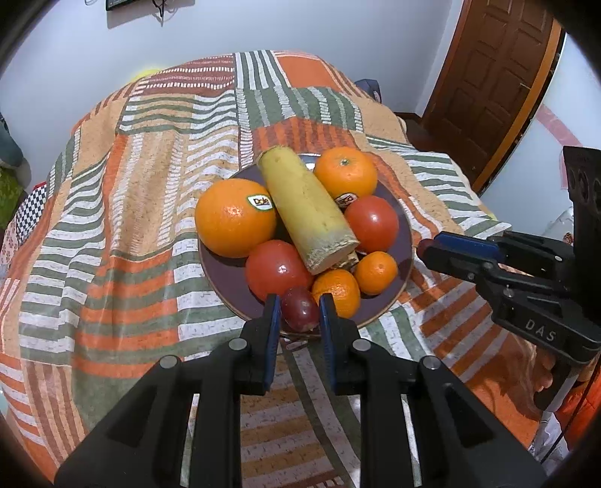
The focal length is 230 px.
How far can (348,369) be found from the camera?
69mm

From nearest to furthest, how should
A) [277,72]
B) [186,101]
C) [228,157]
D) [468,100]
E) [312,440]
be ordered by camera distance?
[312,440] < [228,157] < [186,101] < [277,72] < [468,100]

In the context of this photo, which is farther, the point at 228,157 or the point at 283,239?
the point at 228,157

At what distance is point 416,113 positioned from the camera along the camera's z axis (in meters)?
1.751

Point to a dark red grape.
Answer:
[299, 309]

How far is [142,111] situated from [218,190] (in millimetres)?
260

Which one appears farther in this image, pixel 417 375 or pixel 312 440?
pixel 312 440

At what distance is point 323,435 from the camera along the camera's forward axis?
0.373 feet

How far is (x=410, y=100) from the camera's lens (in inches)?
63.79

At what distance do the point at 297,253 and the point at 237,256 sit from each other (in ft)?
0.160

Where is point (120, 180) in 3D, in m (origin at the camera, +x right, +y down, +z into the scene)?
(-0.206, -0.070, 0.196)

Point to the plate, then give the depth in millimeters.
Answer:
[225, 274], 173 millimeters

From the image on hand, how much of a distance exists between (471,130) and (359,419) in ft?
6.808

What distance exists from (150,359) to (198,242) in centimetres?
10.8

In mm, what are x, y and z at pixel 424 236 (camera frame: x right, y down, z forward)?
(122, -6, 207)

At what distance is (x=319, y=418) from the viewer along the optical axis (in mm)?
121

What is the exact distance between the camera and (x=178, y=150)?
0.259 meters

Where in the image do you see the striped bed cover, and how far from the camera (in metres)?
(132, 225), 0.184 metres

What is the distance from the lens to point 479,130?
4.150ft

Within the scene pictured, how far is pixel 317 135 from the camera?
1.039ft
